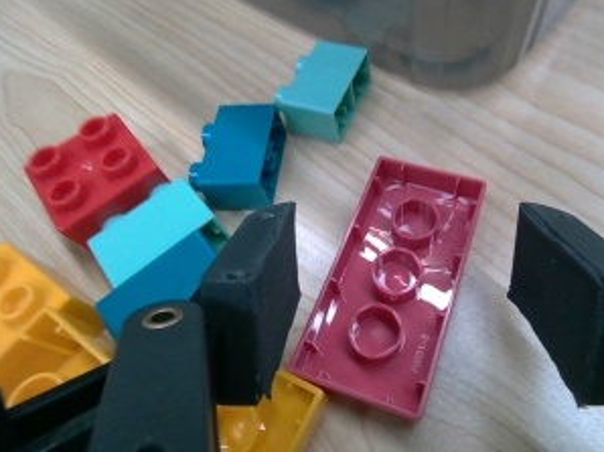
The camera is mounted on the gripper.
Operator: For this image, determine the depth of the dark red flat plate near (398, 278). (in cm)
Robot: 10.3 centimetres
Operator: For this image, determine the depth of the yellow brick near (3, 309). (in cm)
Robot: 10.9 centimetres
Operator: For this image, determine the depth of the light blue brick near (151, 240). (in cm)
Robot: 12.1 centimetres
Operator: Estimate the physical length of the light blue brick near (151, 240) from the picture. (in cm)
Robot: 3.1 centimetres
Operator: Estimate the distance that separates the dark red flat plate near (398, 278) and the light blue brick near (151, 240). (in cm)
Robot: 7.0 centimetres
